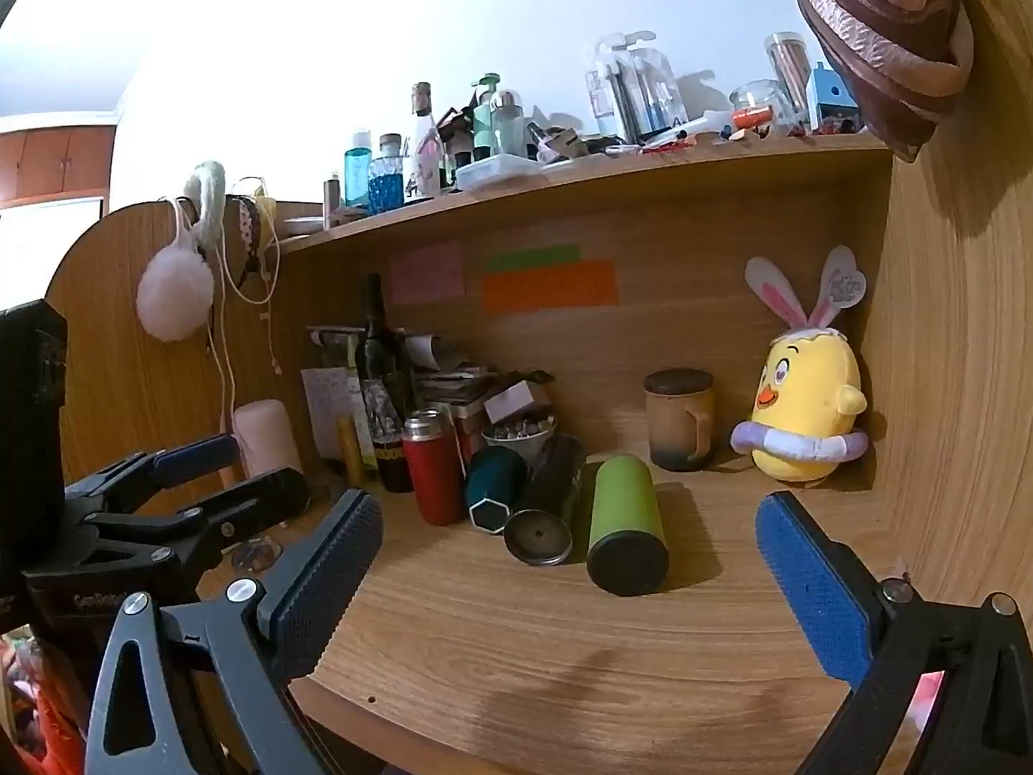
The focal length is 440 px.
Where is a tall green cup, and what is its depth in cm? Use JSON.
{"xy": [625, 545], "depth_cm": 32.4}
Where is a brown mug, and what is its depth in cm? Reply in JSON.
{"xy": [681, 398], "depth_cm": 52.2}
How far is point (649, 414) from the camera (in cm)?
56.9
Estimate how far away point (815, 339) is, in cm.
43.9
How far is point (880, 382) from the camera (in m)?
0.39
